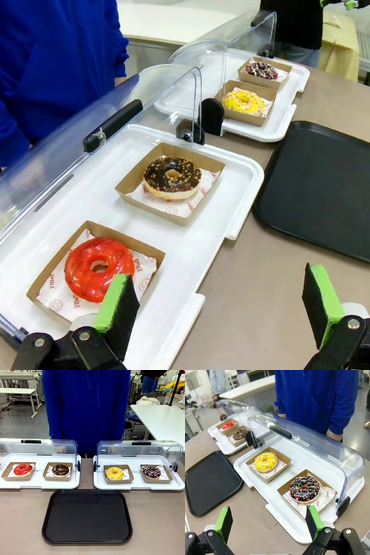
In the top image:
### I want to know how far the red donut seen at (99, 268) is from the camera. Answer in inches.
15.0 inches.

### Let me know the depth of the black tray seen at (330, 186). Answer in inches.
The camera is 21.1 inches from the black tray seen at (330, 186).

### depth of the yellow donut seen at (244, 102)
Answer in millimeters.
678 millimeters or so.

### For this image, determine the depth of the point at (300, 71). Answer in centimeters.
The depth is 86.0 centimeters.

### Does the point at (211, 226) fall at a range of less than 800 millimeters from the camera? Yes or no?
yes

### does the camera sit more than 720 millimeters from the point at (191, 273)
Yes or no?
no

